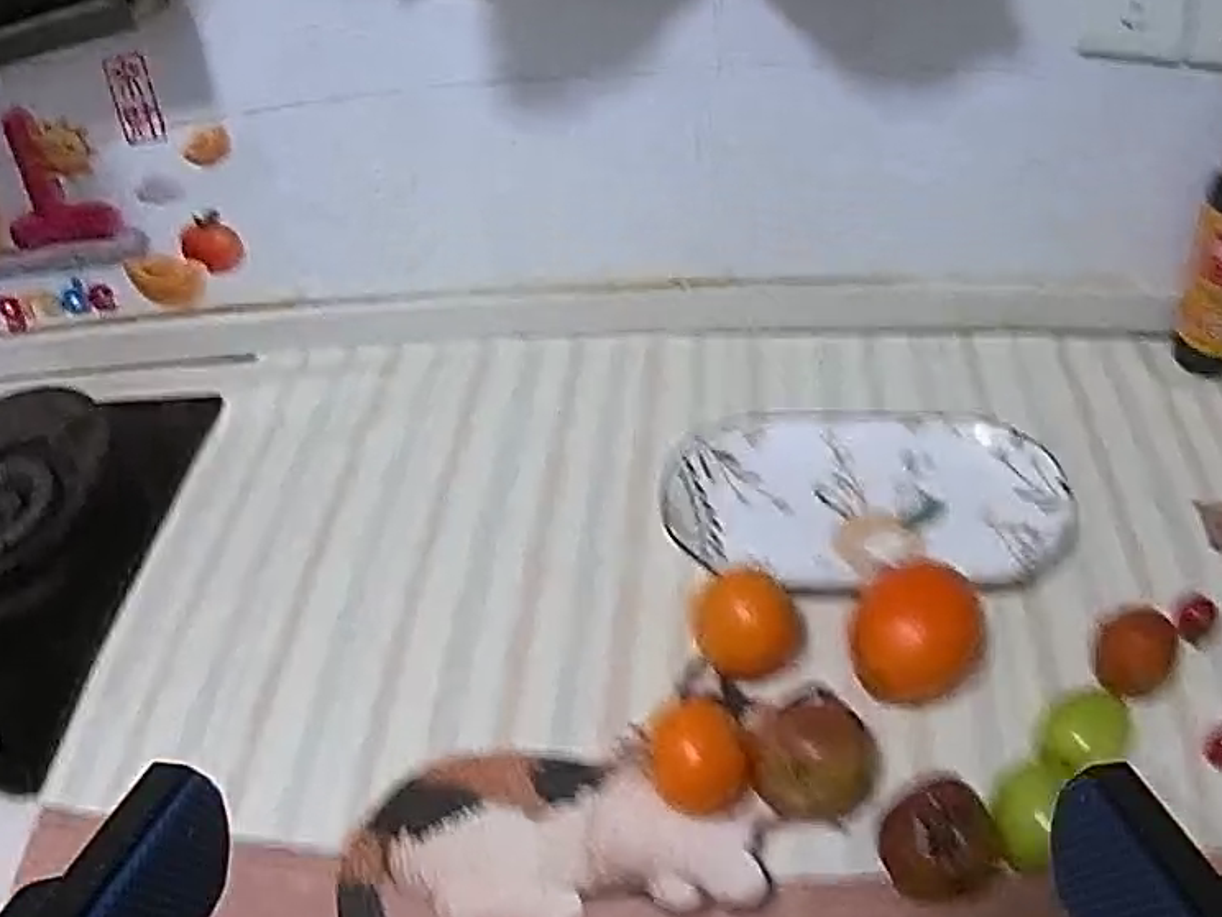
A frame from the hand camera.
(1) Should a person facing the camera turn left to look at the deeper orange fruit at pixel (x=915, y=638)?
Solution: Yes.
(2) If an object at the centre and the brownish fruit at pixel (x=813, y=750) were listed from right to left, would the brownish fruit at pixel (x=813, y=750) be listed before or after the centre object?
Solution: Before.
(3) If a push sent the green apple at pixel (x=1024, y=794) sliding toward the brownish fruit at pixel (x=813, y=750), which direction would it head from the camera's viewpoint, left or right?
Solution: Left.
(4) If fog creeps into the image from the top edge, which of the green apple at pixel (x=1024, y=794) or the deeper orange fruit at pixel (x=915, y=638) is swallowed first?
Solution: The deeper orange fruit.
